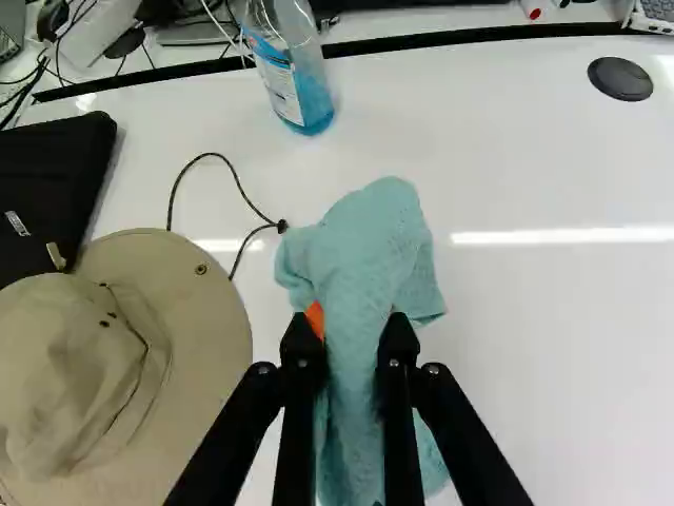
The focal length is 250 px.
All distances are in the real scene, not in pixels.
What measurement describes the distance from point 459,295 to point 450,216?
94 millimetres

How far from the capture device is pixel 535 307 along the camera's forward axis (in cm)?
25.4

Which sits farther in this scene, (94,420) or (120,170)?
(120,170)

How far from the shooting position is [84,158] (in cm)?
33.8

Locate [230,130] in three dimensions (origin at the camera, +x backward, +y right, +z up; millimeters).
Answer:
(-373, -172, 197)

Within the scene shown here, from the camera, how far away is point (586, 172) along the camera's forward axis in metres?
0.30

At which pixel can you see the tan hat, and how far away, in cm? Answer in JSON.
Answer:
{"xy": [79, 364], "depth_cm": 19.4}

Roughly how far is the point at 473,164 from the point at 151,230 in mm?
423

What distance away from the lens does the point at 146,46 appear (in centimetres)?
45.1

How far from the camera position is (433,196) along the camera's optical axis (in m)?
0.31

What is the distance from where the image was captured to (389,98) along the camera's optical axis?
364 mm

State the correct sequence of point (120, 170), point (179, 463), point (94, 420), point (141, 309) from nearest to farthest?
point (94, 420)
point (179, 463)
point (141, 309)
point (120, 170)

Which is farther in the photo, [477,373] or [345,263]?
[477,373]

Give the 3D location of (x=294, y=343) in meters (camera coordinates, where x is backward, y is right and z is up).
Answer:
(-0.109, -0.022, -0.035)

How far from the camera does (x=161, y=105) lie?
406 mm

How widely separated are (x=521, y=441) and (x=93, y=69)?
2.772ft

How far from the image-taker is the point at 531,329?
9.76 inches

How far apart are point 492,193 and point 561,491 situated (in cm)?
29.1

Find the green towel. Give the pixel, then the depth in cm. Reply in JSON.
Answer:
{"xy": [371, 237], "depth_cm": 11.9}
